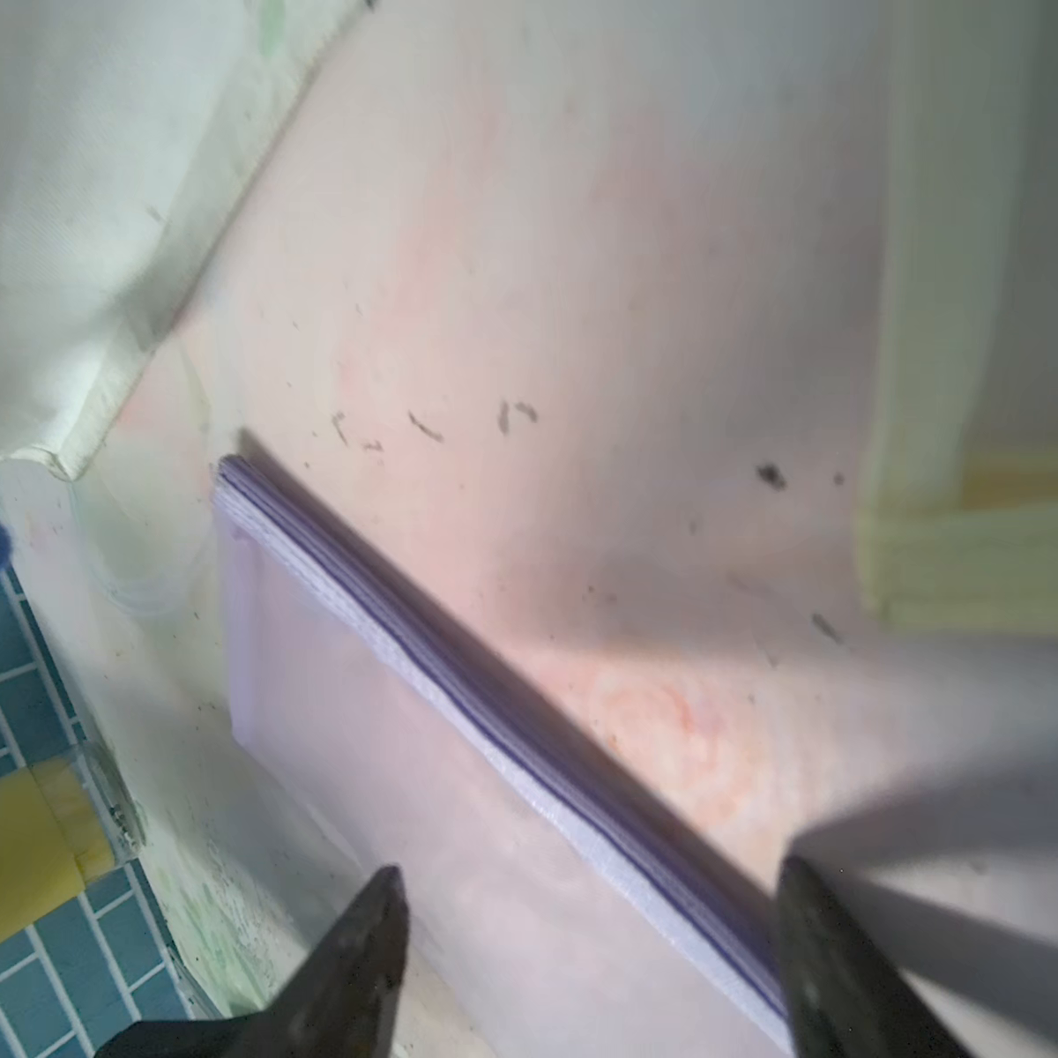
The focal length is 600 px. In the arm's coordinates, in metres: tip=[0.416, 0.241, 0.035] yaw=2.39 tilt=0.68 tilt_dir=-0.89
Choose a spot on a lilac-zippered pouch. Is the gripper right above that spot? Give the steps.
Lilac-zippered pouch: at (594, 935)
Spot straight below the gripper: (630, 829)
Error right in the image ≈ -0.010 m
Error up in the image ≈ -0.037 m
Image right, in the arm's axes = (cos(yaw), sin(yaw)) = (cos(2.39), sin(2.39)) = (-0.731, 0.683)
Image up, in the arm's axes = (-sin(yaw), cos(yaw)) = (-0.683, -0.731)
Move = error right × image right + error up × image up = -0.010 × (-0.731, 0.683) + (-0.037) × (-0.683, -0.731) = (0.033, 0.020) m
Goal = tip + move = (0.416, 0.241) + (0.033, 0.020) = (0.449, 0.261) m
Length of the move = √(0.033² + 0.020²) = 0.039 m
Lined up (within 0.02 m)? 0.039 ≥ 0.02, so no
